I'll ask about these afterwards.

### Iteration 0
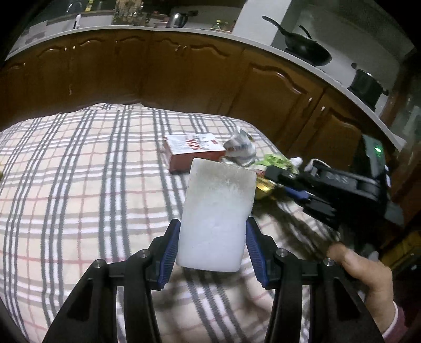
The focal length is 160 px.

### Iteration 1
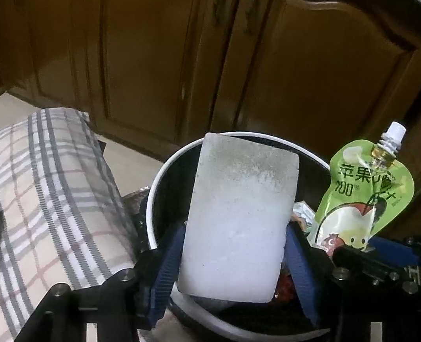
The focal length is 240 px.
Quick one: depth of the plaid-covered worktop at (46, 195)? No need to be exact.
~174 mm
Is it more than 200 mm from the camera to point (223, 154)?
Nope
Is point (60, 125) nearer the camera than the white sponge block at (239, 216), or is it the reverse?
The white sponge block at (239, 216)
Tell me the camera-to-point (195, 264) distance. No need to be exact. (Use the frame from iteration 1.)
~115 mm
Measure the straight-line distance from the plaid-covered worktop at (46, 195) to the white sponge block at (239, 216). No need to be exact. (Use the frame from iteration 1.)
~163 mm
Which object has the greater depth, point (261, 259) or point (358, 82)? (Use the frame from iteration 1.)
Point (358, 82)
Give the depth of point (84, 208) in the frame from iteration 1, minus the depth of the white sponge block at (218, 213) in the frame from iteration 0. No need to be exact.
63 mm
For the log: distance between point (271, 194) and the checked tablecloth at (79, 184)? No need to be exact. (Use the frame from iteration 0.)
~258 mm
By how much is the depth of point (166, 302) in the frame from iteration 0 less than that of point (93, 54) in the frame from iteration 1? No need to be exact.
498 mm
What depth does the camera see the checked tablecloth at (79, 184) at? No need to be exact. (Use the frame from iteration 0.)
~148 mm
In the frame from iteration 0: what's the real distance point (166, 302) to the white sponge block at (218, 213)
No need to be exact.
~92 mm
